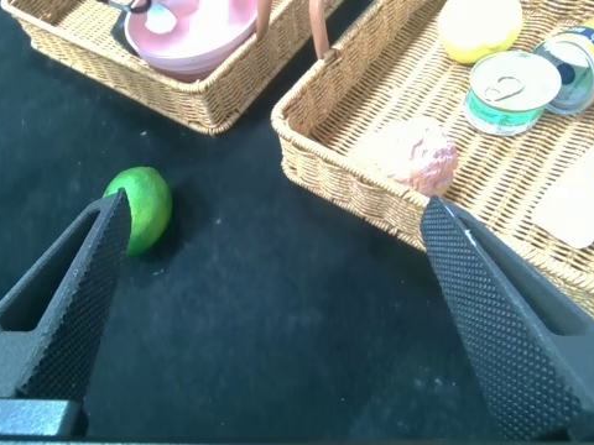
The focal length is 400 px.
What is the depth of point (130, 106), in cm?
49.1
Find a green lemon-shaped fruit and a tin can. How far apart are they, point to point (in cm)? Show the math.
Green lemon-shaped fruit: at (147, 192), depth ≈ 34.7 cm
Tin can: at (514, 82), depth ≈ 32.9 cm
Difference across the image ≈ 32.0 cm
Depth difference = 34.7 − 32.9 = 1.8 cm
Straight-line distance = √(difference across the image² + depth difference²) = √(32.0² + 1.8²) = 32.1 cm
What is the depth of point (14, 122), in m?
0.525
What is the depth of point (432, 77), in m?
0.398
